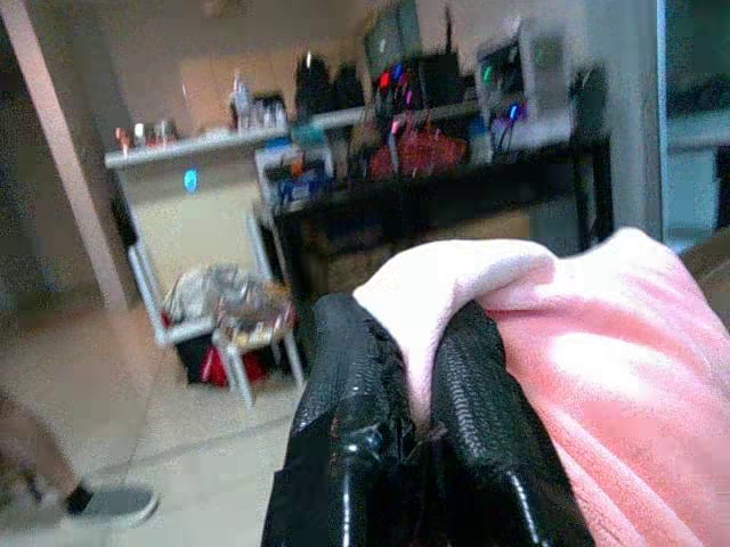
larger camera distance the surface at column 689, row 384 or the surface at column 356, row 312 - The surface at column 689, row 384
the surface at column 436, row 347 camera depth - 7.5 cm
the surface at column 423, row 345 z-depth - 7.5 cm
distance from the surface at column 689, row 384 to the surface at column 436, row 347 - 6.8 cm
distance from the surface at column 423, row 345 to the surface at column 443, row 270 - 1.9 cm
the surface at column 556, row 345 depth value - 10.1 cm
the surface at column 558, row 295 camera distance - 10.3 cm
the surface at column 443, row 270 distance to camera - 8.8 cm
